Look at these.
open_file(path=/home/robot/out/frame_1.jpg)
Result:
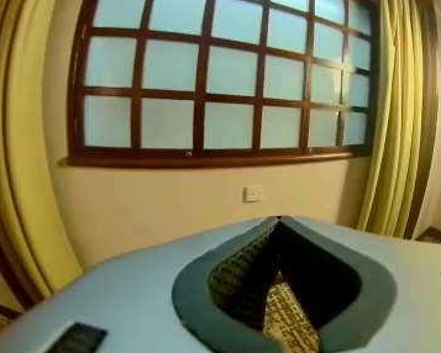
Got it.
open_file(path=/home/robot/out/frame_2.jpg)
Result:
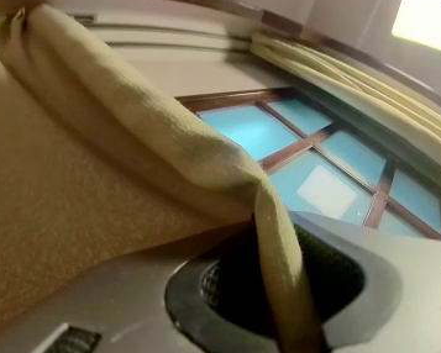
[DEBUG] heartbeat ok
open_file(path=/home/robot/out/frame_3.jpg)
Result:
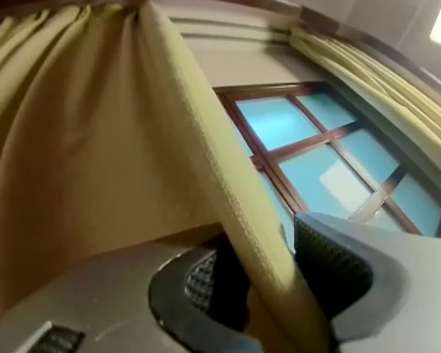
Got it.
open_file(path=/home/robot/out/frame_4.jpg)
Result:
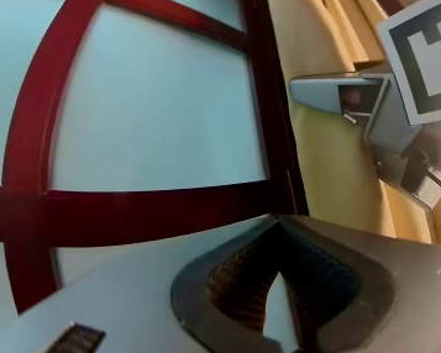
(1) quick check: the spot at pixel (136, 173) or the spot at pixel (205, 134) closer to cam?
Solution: the spot at pixel (136, 173)
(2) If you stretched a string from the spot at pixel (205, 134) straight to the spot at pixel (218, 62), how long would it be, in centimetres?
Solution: approx. 11.6 centimeters
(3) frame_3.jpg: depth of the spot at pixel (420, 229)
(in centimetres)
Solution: approx. 38.2 centimeters
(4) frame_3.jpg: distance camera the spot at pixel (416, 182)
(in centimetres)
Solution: approx. 48.3 centimeters
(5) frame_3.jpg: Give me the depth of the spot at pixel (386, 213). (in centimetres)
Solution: approx. 41.6 centimeters
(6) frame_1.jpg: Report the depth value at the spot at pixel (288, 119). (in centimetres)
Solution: approx. 92.5 centimeters
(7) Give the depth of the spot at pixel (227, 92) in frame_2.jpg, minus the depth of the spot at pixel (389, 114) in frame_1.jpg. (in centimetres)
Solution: -19.2 centimeters
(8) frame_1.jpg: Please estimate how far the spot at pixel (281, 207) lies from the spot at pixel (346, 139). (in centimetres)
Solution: approx. 62.6 centimeters
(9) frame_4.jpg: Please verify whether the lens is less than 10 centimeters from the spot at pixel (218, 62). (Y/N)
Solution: N
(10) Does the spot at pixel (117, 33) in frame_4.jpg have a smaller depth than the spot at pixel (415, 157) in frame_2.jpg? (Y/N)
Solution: Y
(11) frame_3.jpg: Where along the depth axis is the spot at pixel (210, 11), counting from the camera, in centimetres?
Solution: approx. 65.1 centimeters
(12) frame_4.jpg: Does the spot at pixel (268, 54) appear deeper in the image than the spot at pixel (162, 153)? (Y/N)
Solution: Y
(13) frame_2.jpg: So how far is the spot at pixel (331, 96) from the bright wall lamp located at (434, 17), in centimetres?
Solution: approx. 70.6 centimeters
